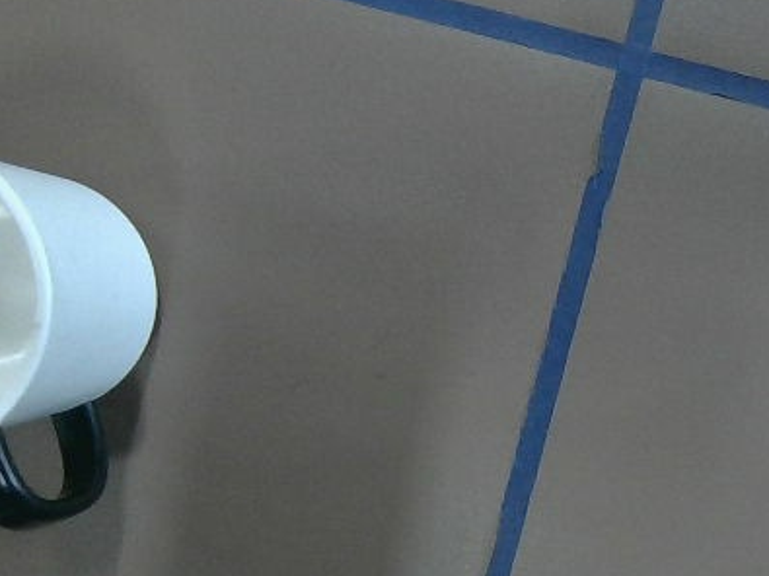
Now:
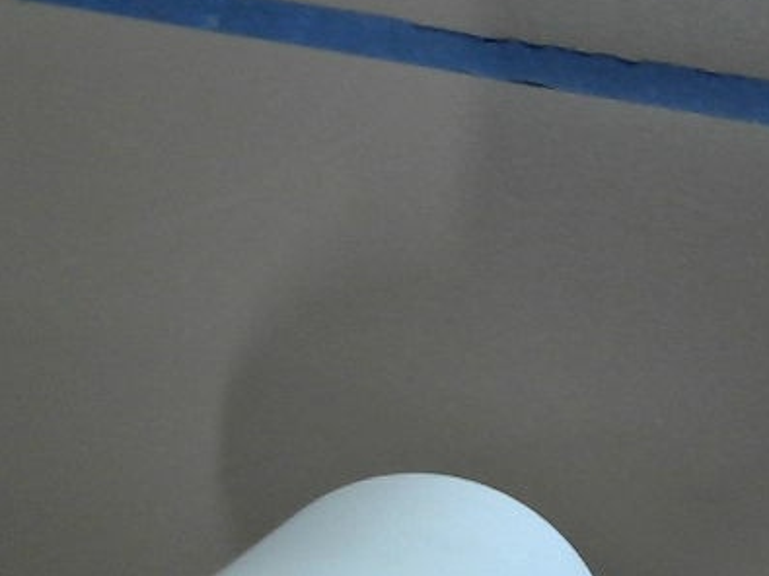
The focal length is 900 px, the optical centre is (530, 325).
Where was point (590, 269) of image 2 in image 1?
[110, 48]
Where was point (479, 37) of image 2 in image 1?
out of view
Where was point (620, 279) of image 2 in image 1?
[127, 55]
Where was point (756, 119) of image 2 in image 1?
out of view
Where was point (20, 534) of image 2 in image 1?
out of view
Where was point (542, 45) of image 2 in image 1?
out of view
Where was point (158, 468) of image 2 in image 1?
out of view
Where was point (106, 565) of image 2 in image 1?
out of view
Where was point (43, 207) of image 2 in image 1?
out of view
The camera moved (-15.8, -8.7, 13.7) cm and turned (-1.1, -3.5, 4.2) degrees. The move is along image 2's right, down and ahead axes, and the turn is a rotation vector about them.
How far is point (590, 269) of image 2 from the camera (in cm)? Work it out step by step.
In image 1: (110, 48)
Lens distortion: small
Without the rotation = (110, 48) rotated by (1.1, 3.5, -4.2) degrees = (154, 66)
Disparity in x = 154 - 590 = -436 px
Pixels from centre = 154 - 530 = -376 px
Depth = (focal length * move right - pixels from centre * move ahead) / disparity = (900 * (-15.8) - (-376) * 13.7) / (-436) = (-14220 - (-5151.2)) / (-436) = -9068.8 / (-436) = 20.8 cm
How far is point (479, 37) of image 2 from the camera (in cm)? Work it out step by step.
In image 1: out of view, so can't triangulate
Estimated depth ≈ 20.6 cm
